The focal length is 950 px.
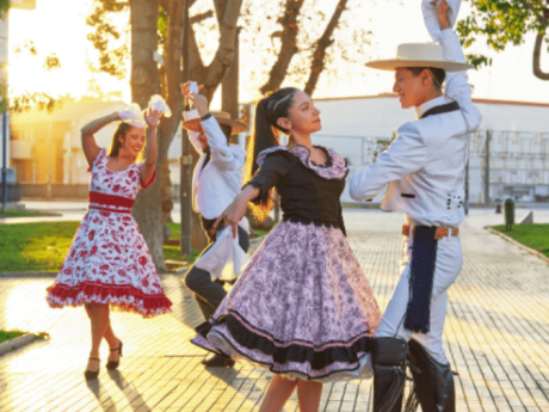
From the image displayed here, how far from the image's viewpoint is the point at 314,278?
4470 millimetres

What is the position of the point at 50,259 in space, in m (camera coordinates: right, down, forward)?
(-4.27, 1.02, 18.01)

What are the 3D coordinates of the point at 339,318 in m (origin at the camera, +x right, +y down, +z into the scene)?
(0.30, 0.52, 4.41)

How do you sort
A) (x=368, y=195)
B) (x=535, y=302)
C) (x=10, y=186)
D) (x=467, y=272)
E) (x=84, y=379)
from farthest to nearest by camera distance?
(x=10, y=186)
(x=467, y=272)
(x=535, y=302)
(x=84, y=379)
(x=368, y=195)

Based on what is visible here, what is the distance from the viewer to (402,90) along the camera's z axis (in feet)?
15.3

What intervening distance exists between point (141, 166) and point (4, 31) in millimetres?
55673

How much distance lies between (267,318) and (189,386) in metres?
2.48

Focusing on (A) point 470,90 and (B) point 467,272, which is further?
(B) point 467,272

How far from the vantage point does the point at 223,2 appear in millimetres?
21662

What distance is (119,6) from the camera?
80.4ft

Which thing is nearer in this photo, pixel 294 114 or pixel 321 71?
pixel 294 114

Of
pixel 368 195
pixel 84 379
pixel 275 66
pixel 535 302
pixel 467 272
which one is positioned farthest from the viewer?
pixel 275 66

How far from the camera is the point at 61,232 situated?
23.9 metres

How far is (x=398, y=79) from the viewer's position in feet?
15.4

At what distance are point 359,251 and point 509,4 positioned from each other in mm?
7904

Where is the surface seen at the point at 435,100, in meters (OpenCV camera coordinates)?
(0.78, -0.51, 4.61)

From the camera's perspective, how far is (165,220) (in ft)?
97.6

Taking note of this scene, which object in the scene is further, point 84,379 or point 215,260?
point 84,379

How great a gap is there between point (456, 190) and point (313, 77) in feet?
75.5

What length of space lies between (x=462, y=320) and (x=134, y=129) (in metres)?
5.05

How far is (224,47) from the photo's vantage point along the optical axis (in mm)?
17433

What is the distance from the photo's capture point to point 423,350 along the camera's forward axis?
4.51 meters

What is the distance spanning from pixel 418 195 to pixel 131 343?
4876mm
